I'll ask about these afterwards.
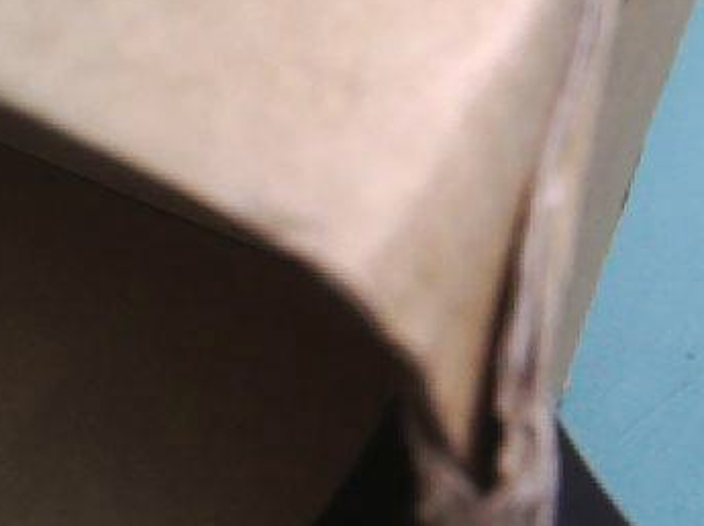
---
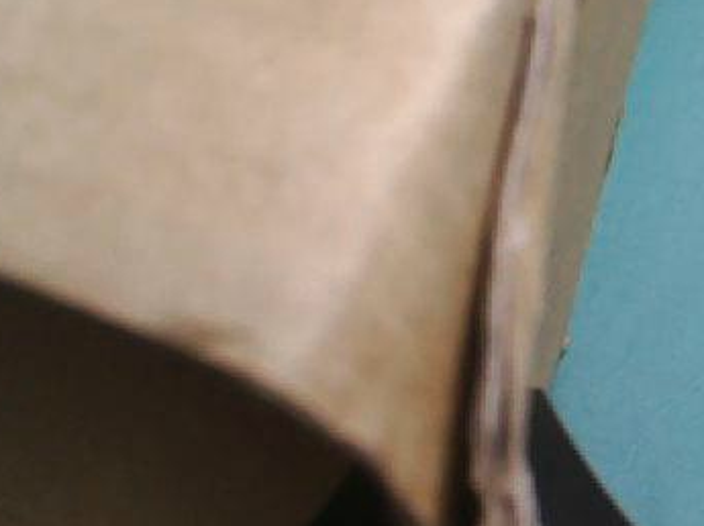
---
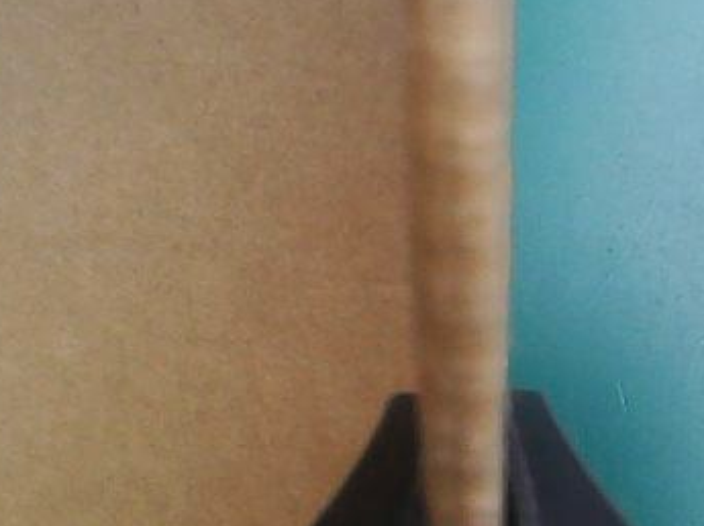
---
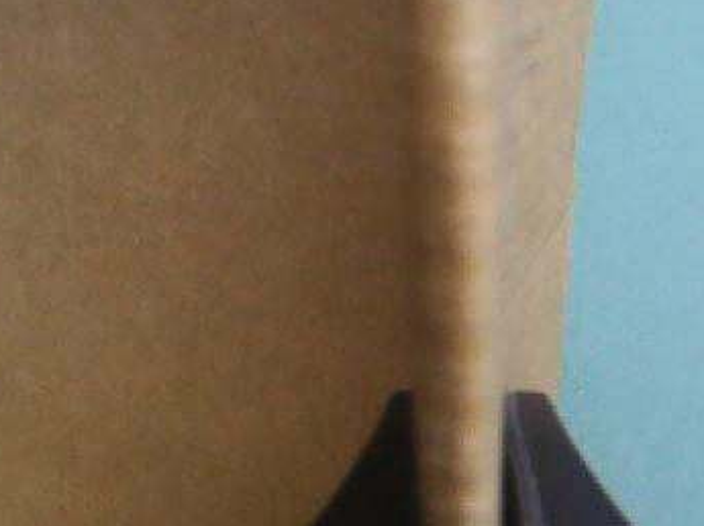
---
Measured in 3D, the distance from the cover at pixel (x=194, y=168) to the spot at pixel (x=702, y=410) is 23.9 cm.
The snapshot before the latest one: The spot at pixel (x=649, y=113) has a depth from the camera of 39.2 cm.
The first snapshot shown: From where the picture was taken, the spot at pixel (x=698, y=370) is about 25.7 cm away.
